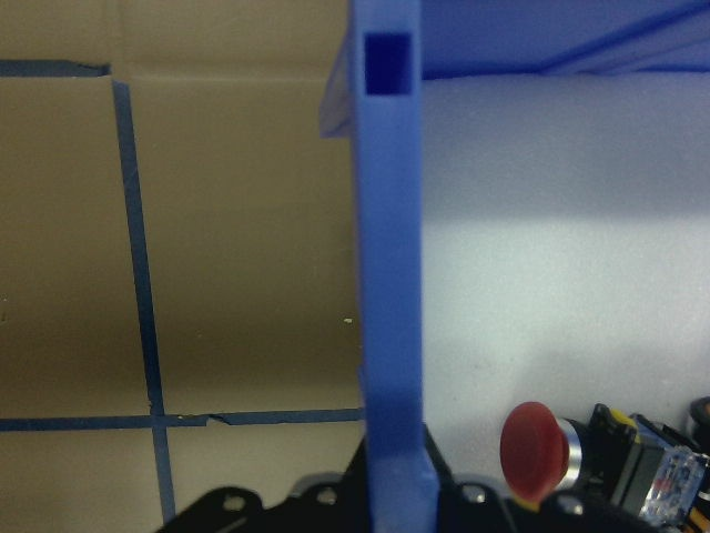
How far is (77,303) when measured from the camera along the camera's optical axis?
1.140 feet

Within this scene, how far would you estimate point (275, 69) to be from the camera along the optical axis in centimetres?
32.0

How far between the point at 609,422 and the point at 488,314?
0.287 feet

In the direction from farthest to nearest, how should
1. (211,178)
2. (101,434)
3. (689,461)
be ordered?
(101,434) → (211,178) → (689,461)

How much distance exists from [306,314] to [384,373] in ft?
0.860

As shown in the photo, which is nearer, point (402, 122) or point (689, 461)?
point (402, 122)

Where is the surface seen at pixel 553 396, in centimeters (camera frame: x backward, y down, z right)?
(-31.8, 8.1, 12.0)

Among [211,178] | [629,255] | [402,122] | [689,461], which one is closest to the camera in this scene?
[402,122]

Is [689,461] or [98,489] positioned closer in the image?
[689,461]

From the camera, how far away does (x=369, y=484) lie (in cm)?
10.7

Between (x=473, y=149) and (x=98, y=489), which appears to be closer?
(x=473, y=149)

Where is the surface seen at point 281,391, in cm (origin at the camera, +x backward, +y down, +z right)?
(-37.2, 9.1, -5.7)

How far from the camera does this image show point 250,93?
0.323 m

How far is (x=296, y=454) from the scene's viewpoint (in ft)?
1.263

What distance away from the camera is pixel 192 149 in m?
0.329

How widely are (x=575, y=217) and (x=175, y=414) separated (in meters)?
0.300

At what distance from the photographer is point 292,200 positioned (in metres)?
0.340

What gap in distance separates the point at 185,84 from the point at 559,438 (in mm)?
304

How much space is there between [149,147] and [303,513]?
0.924 ft

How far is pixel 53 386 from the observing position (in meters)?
0.361

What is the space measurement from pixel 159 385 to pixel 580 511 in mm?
324

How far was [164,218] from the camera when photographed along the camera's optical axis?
1.108ft

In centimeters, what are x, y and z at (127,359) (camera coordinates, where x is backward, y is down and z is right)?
(-35.9, 6.5, -16.3)
